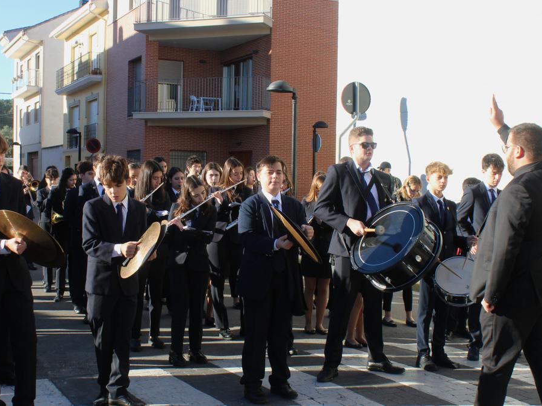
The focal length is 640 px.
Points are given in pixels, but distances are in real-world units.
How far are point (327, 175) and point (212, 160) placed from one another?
65.9 feet

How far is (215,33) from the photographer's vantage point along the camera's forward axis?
77.0ft

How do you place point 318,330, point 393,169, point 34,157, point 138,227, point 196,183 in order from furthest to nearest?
point 34,157 → point 393,169 → point 318,330 → point 196,183 → point 138,227

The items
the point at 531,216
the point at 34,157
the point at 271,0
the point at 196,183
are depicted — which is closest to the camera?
the point at 531,216

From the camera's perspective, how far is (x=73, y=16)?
3163 cm

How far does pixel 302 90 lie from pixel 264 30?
8.41ft

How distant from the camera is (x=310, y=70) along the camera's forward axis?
2346 centimetres

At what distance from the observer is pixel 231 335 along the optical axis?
751cm

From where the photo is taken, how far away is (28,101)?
43.9 meters

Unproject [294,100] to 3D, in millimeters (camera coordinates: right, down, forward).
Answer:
(548, -2367, 14735)

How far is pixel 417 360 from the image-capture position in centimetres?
647

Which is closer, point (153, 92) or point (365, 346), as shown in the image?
point (365, 346)

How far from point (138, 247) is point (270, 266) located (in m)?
1.14

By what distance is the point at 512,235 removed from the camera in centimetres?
416

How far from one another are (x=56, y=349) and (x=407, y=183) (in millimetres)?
4805

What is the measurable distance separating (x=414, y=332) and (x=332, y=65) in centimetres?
1718

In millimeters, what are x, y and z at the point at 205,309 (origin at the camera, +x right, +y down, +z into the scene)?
(-869, 1405, 8356)

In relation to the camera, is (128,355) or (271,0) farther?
(271,0)

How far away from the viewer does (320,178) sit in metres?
7.99

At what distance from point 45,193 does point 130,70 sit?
1739 cm

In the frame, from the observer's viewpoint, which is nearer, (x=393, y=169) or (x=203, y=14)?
(x=393, y=169)

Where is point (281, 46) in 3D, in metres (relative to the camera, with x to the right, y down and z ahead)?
(0.38, -5.62, 22.86)

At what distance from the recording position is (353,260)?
18.5 ft
